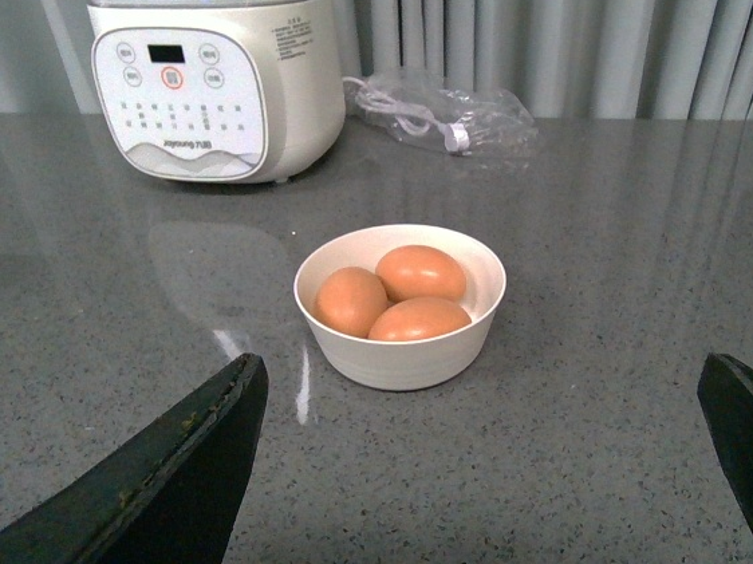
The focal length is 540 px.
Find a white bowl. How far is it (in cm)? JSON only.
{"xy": [377, 363], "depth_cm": 26.7}
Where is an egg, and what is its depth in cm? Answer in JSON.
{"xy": [350, 296], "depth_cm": 29.7}
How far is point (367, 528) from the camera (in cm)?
22.3
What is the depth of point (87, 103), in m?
0.75
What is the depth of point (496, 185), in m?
0.53
